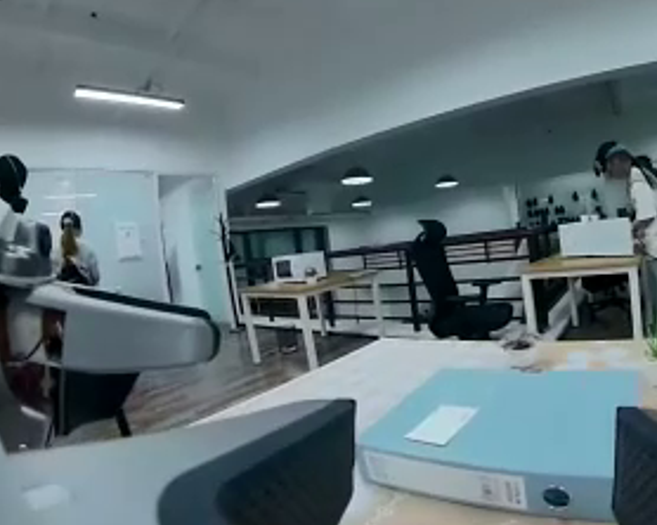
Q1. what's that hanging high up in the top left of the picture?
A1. it's a long ceiling light.

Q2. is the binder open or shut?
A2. it's shut.

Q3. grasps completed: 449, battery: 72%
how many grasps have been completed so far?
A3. 449 grasps

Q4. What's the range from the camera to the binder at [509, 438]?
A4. About 0.32 m.

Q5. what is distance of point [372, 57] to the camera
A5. About 3.31 m.

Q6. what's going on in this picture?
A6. it's an office seen from a robot's gripper, with a blue binder on a table in front, desks and a black chair behind, and a couple of people around.

